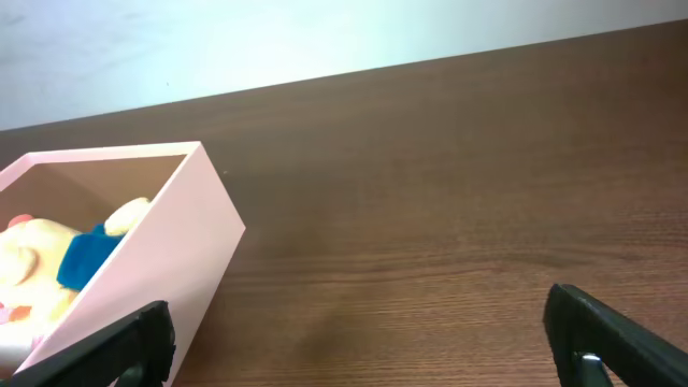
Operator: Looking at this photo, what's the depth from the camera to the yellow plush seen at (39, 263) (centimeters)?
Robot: about 26.1 cm
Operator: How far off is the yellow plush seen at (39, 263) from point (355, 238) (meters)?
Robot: about 0.246 m
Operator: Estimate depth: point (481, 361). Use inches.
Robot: about 8.5 in
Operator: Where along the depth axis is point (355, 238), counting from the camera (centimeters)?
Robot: about 31.1 cm
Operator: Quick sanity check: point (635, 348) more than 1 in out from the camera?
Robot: yes
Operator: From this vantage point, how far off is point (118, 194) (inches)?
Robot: about 13.6 in
